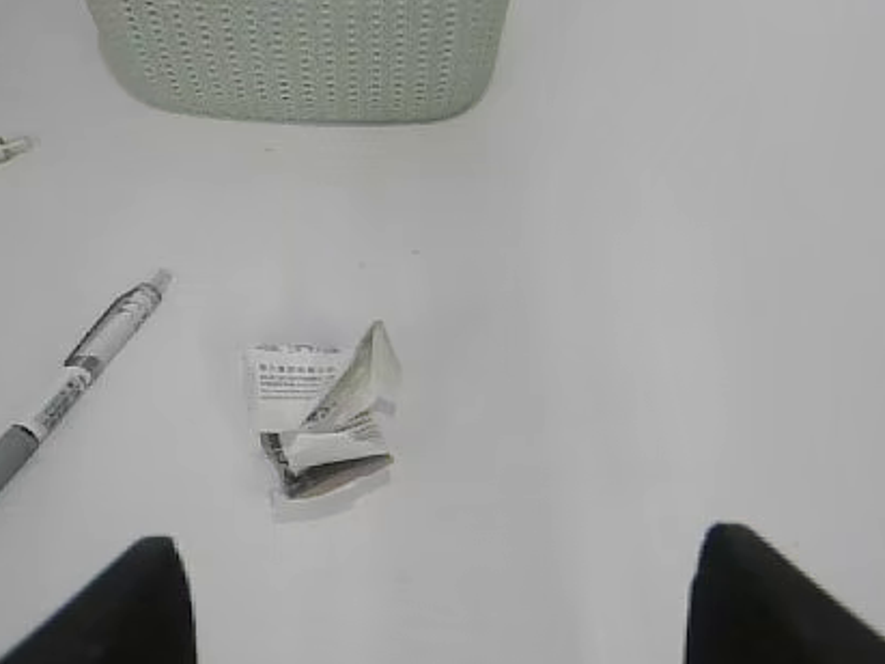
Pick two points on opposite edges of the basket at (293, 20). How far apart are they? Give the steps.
Real size ≈ 18.8 cm
Opposite edges: (93, 18), (504, 18)
Apparent size = 504 - 93 = 411 px
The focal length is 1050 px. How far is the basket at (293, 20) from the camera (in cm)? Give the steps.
Depth = focal length * real size / apparent size = 1050 * 18.8 / 411 = 48.0 cm
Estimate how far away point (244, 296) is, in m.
0.45
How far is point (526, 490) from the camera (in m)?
0.40
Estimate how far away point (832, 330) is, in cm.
45.3
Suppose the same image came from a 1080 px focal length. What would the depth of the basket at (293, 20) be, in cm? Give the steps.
Depth = focal length * real size / apparent size = 1080 * 18.8 / 411 = 49.4 cm
